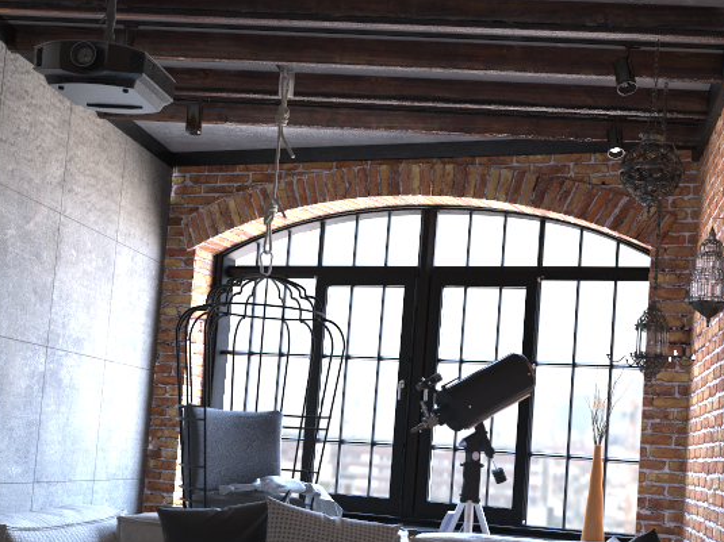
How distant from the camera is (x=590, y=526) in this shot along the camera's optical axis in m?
6.20

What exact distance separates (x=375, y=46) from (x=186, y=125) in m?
1.50

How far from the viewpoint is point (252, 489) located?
5.46m

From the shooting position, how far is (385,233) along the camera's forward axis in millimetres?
46094

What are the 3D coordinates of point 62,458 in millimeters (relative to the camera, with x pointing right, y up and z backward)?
(-1537, -977, -6338)

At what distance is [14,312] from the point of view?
5755 millimetres

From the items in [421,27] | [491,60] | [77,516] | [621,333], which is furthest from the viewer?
[621,333]

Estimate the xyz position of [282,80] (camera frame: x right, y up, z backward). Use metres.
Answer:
(-0.37, 0.91, -5.87)

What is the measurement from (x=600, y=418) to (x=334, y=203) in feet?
125

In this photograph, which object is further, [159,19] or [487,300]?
[487,300]

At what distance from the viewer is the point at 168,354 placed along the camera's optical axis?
761 cm

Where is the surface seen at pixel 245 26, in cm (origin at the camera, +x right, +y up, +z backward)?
(-49, 105, -533)

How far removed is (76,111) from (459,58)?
2.17m

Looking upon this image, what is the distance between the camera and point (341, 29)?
207 inches

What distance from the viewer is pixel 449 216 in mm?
46018

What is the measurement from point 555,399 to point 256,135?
125 ft

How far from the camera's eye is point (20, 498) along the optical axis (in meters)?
5.89

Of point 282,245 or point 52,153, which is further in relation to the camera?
point 282,245

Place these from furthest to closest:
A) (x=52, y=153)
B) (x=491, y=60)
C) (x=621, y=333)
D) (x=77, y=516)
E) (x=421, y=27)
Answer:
(x=621, y=333) > (x=52, y=153) > (x=491, y=60) > (x=421, y=27) > (x=77, y=516)

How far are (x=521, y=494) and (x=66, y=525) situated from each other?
3239 millimetres

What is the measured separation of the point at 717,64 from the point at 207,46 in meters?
2.22

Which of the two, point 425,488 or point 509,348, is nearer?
point 425,488

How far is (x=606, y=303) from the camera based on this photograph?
1745 inches
